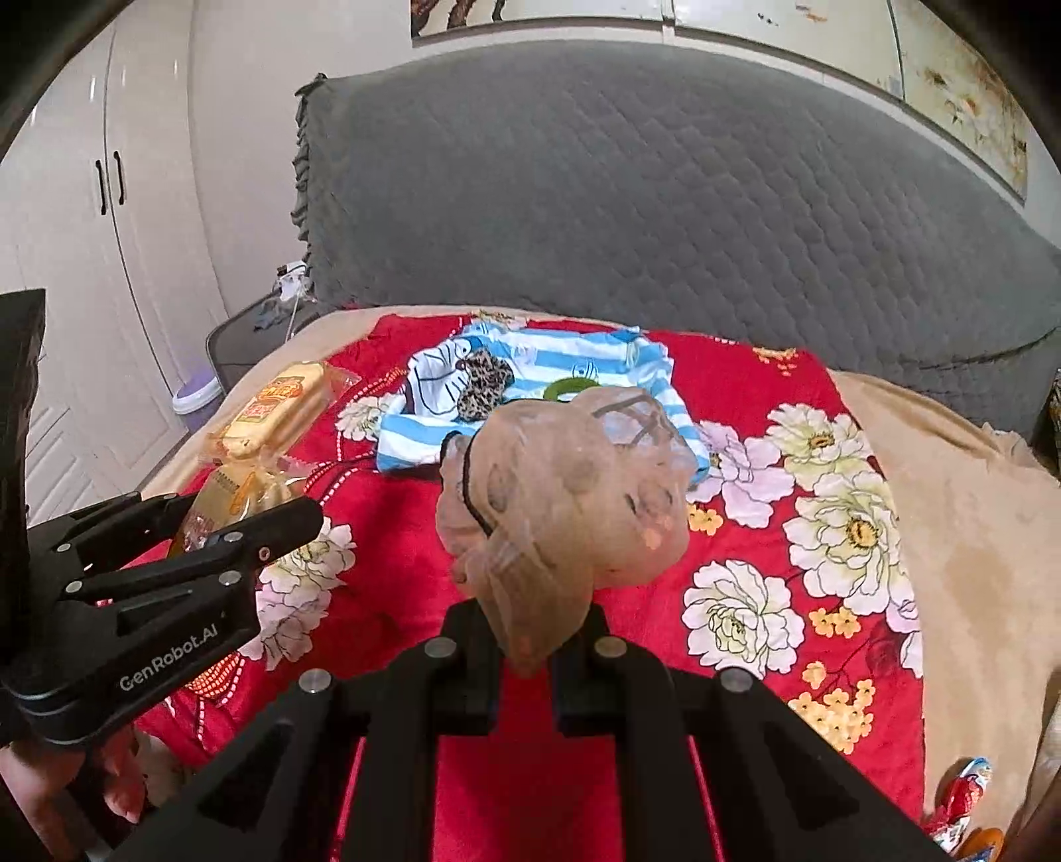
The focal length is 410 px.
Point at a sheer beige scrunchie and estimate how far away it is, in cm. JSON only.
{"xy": [561, 501], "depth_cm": 8.3}
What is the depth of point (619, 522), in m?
0.084
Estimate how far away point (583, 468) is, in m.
0.086
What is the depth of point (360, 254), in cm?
77.0
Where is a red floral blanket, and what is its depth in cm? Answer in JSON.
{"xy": [790, 585], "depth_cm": 28.7}
